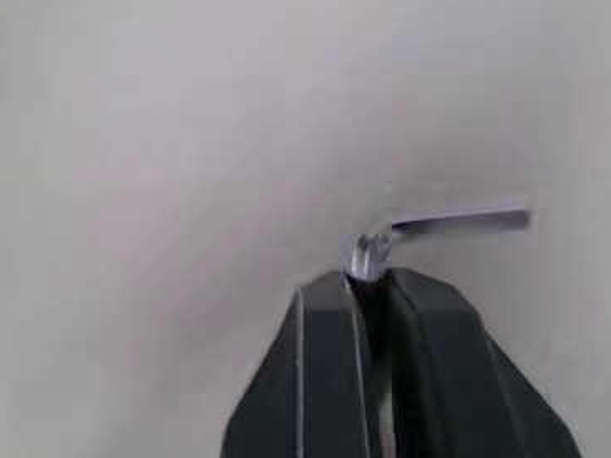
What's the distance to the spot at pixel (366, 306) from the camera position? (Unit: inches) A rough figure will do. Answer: Approximately 3 inches.
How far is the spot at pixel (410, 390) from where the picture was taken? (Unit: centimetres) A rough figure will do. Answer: About 7 centimetres.
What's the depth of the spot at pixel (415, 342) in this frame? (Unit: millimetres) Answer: Somewhere near 73 millimetres.
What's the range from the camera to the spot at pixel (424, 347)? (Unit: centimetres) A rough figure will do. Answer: Roughly 7 centimetres from the viewpoint.
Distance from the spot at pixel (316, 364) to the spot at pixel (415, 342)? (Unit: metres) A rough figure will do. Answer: Roughly 0.01 metres in a straight line.
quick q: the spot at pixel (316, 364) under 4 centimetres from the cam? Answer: no
